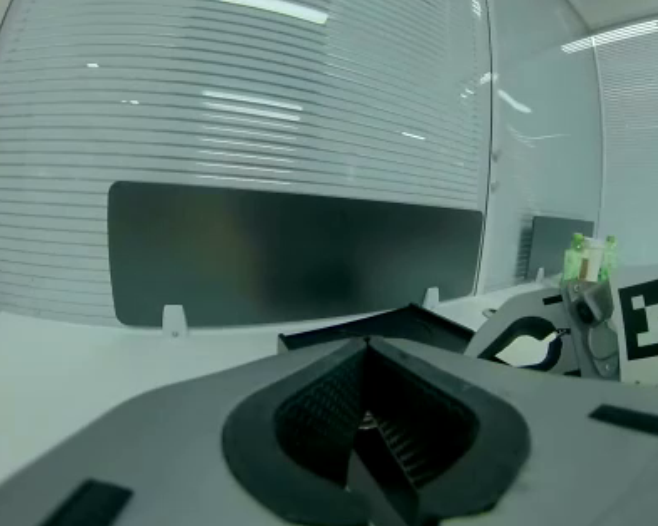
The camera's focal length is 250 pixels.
Straight-line distance, point 397,250 to the dark partition panel at 292,255: 8.8 in.
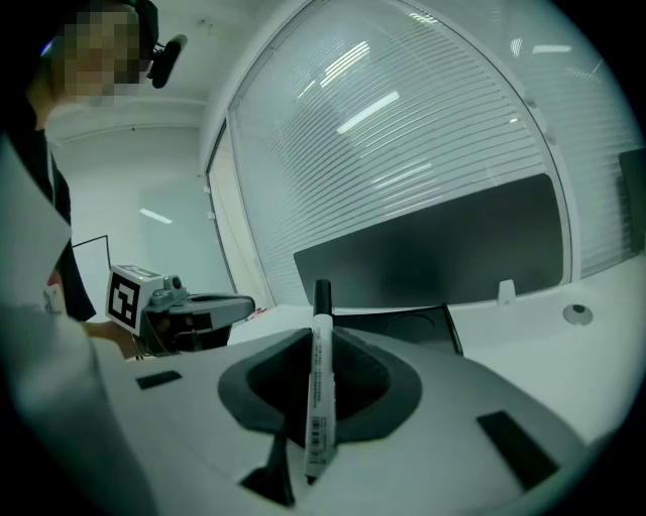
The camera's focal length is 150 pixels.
Straight-line distance, the marker at 320,388 to point 402,313: 9.6 in.
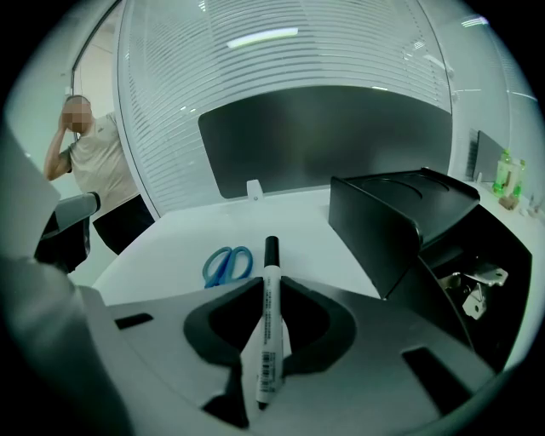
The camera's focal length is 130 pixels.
Straight-line distance, the dark panel at 324,137 to point 333,207: 7.3 in.
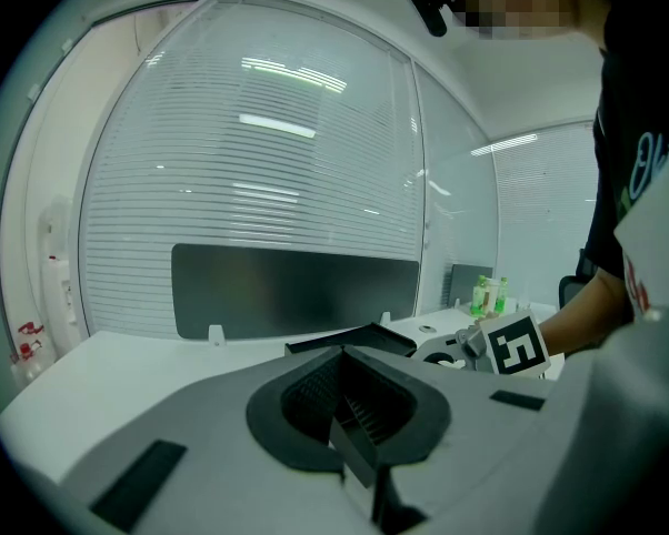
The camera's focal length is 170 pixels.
Straight-line distance, point 430,235 to the dark partition at 291,290: 25.9 in.
